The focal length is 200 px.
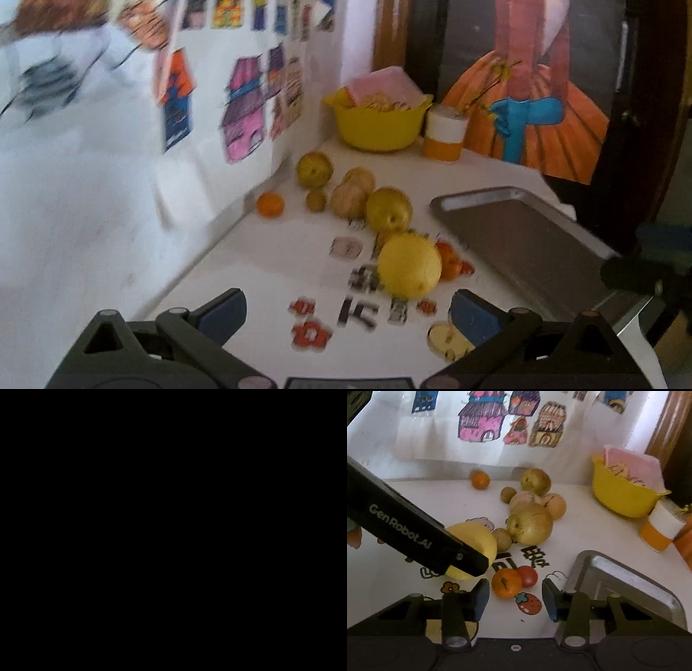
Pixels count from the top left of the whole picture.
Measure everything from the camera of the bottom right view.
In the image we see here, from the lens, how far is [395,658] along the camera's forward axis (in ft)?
0.134

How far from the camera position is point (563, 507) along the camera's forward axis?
33.0 cm

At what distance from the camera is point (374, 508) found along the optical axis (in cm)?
7.5

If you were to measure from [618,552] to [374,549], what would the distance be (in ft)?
1.197

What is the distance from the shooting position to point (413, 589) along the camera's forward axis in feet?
0.547

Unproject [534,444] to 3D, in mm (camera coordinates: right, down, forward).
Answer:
(30, -169, 371)

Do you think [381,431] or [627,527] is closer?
[381,431]

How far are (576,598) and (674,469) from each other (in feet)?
2.189

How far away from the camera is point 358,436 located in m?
0.210

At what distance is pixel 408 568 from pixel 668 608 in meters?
0.358

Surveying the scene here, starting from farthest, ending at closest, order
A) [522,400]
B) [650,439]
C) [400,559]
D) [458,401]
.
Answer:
[650,439] > [522,400] > [458,401] > [400,559]

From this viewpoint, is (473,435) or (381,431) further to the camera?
(473,435)

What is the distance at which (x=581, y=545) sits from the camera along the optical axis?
0.308 meters

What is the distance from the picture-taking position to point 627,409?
424 mm

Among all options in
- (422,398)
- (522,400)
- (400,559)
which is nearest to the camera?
(400,559)

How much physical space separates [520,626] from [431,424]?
301 millimetres

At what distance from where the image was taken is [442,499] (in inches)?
11.50

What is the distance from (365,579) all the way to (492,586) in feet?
0.432

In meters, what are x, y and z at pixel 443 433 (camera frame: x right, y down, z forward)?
(-0.120, -0.155, 0.279)

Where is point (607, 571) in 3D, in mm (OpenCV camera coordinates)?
(128, 59, 270)

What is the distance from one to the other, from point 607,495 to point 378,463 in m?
0.458

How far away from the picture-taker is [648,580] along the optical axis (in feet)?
0.843

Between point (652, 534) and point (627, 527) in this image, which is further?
point (627, 527)
